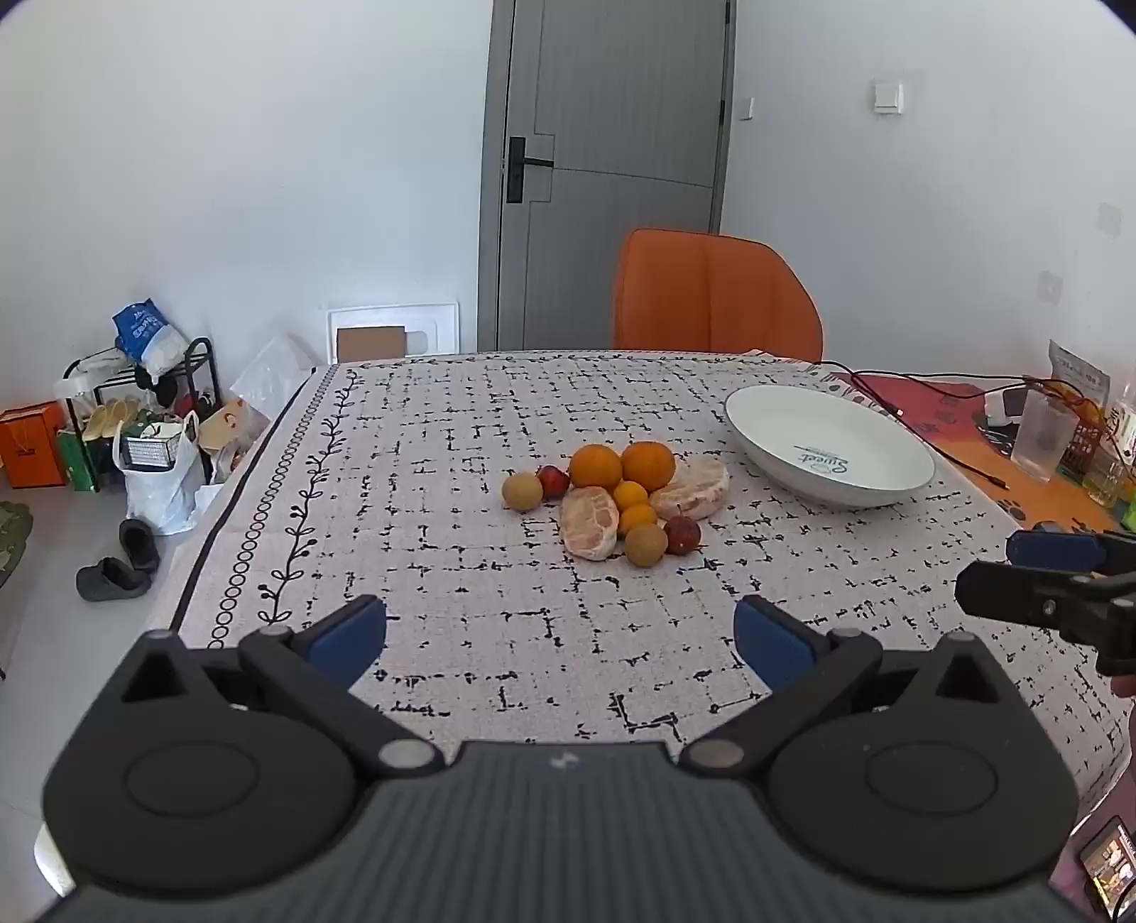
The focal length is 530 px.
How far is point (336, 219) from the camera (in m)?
1.507
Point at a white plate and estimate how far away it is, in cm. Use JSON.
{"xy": [838, 453], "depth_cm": 46.4}
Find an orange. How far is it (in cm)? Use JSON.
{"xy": [648, 463], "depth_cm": 37.4}
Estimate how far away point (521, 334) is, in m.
1.849
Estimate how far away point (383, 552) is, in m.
0.311
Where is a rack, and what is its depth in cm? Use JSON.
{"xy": [199, 353], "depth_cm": 151.8}
